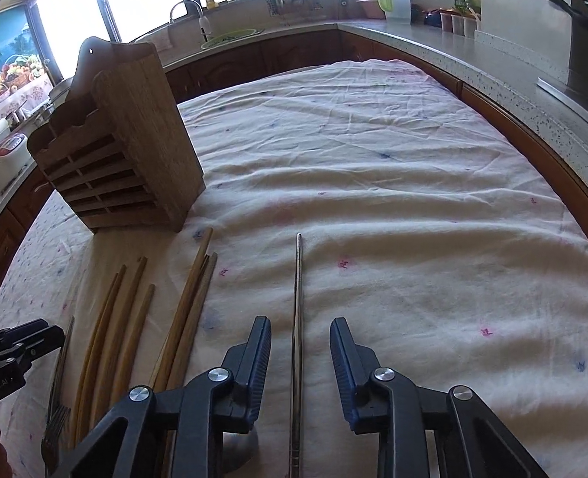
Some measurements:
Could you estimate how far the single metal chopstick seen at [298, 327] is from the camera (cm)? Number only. 13.2
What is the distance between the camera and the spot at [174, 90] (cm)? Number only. 107.1
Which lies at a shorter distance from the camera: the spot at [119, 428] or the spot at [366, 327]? spot at [119, 428]
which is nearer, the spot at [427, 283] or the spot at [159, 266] spot at [427, 283]
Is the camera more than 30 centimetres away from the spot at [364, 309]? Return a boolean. False
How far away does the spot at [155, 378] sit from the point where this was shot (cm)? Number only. 12.4
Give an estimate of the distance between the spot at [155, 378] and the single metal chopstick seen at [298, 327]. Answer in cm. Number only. 9.0
